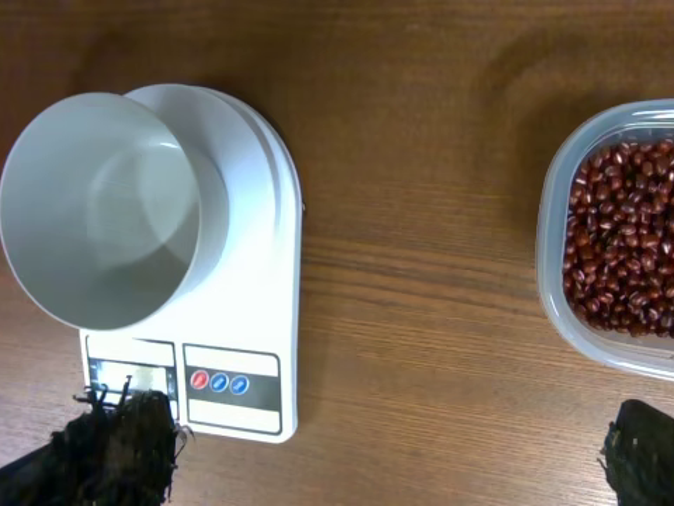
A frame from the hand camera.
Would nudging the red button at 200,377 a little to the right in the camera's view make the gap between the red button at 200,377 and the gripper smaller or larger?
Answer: smaller
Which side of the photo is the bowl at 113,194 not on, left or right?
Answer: right
